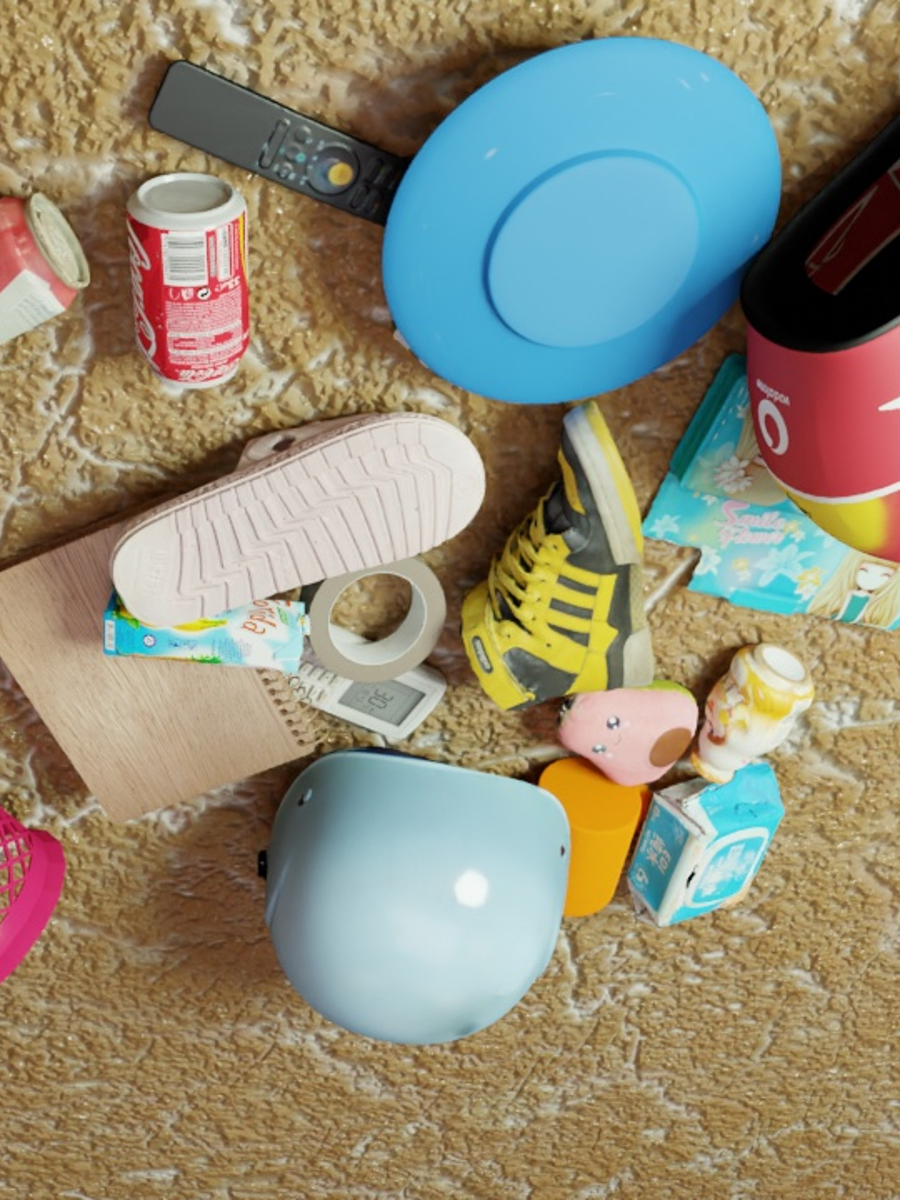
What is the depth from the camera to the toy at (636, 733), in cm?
110.9
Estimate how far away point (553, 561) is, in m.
0.94
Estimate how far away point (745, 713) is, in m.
1.07
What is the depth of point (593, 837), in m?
1.13
